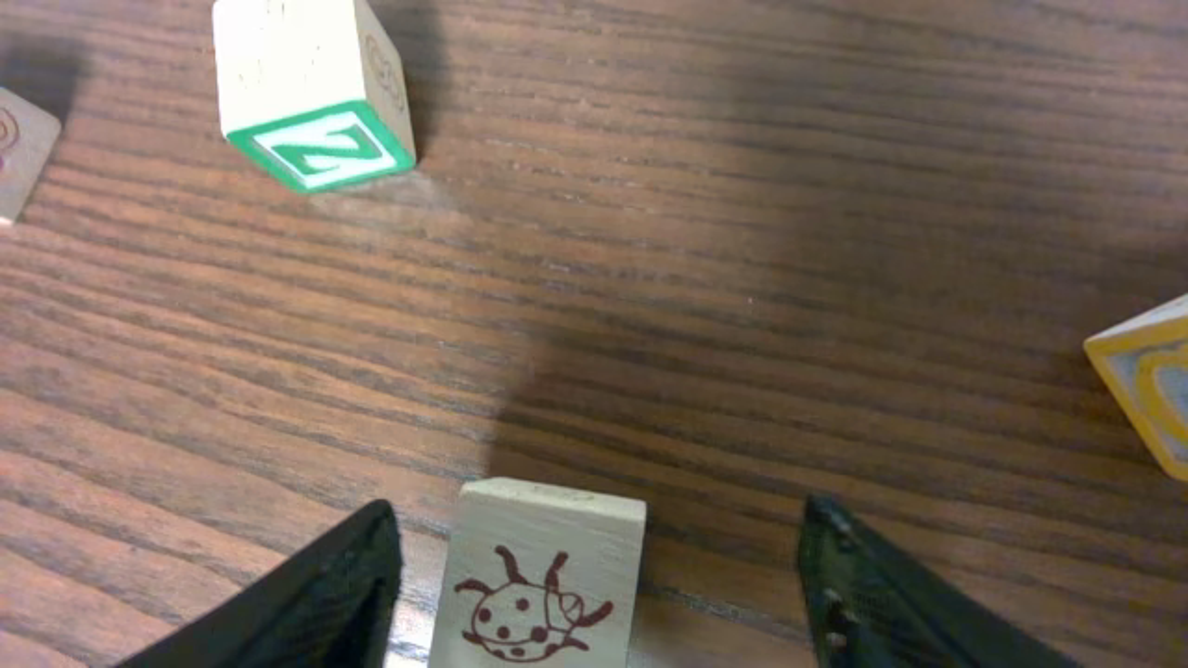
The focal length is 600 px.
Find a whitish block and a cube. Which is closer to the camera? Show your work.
Whitish block: pixel (546, 540), depth: about 9.4 cm
Cube: pixel (310, 73), depth: about 11.5 cm
Depths: 9.4 < 11.5
Answer: whitish block
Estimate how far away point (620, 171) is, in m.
0.140
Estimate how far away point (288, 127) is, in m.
0.118
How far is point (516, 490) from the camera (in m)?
0.098
